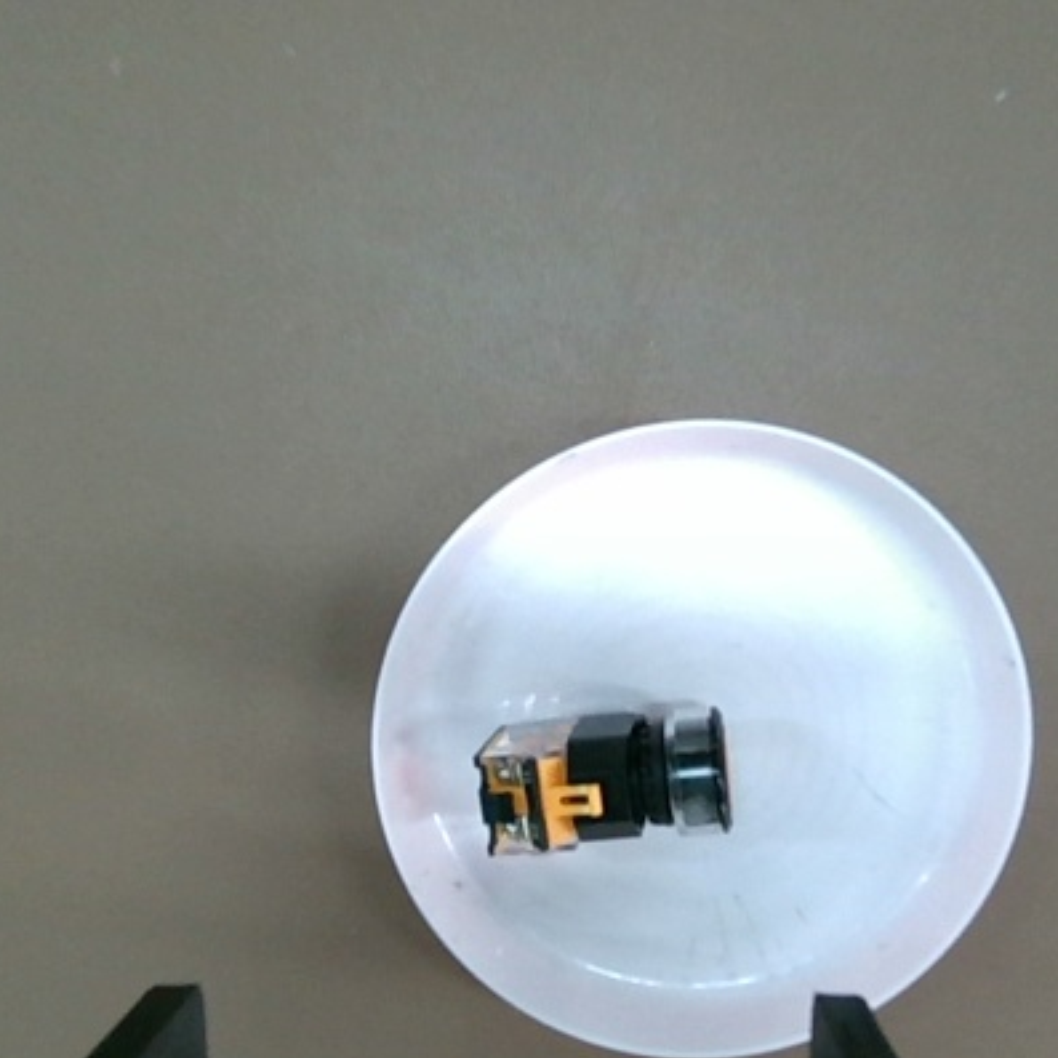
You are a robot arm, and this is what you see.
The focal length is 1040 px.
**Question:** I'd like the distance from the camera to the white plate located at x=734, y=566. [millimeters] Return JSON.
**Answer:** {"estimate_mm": 295}

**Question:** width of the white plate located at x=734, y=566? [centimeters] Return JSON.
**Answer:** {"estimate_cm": 18.6}

